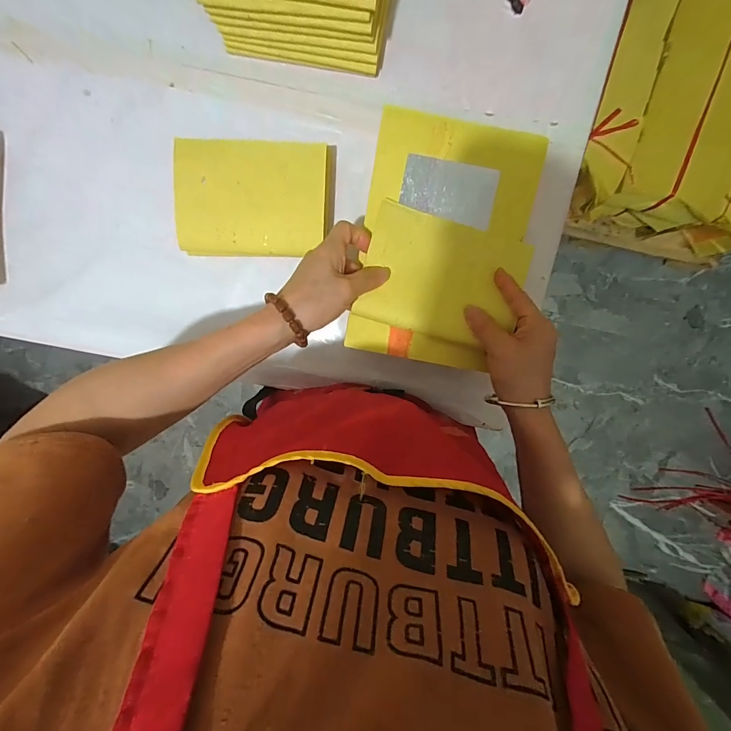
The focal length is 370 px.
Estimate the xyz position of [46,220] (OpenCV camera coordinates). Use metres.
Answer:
(-0.369, -0.168, 0.430)

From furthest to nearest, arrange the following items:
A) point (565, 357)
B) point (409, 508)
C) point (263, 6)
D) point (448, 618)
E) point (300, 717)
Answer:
point (565, 357) > point (263, 6) > point (409, 508) > point (448, 618) > point (300, 717)

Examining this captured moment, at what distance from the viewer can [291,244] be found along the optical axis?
1.290ft

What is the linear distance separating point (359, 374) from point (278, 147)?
0.25m

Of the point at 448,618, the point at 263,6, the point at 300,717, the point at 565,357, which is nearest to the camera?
the point at 300,717

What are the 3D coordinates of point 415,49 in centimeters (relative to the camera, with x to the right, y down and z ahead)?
(5.1, -32.7, 38.5)

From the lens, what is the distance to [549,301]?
4.435 ft

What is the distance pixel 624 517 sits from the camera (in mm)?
1468

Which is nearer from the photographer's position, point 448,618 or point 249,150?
point 448,618

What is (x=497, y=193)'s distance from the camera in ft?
1.16

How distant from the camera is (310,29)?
1.135ft

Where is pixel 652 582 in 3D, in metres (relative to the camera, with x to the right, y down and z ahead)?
(1.184, 0.894, 1.532)

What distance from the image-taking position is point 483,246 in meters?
0.36

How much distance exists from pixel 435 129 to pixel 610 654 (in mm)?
424

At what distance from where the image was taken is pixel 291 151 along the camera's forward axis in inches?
14.49

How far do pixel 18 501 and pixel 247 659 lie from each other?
0.519 ft

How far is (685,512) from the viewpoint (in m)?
1.56

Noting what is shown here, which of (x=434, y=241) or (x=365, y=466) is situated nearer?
(x=365, y=466)

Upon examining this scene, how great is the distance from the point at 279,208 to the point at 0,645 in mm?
367

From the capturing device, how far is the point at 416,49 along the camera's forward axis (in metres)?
0.38

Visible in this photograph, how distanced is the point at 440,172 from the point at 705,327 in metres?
1.53

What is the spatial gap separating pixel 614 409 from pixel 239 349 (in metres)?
1.52
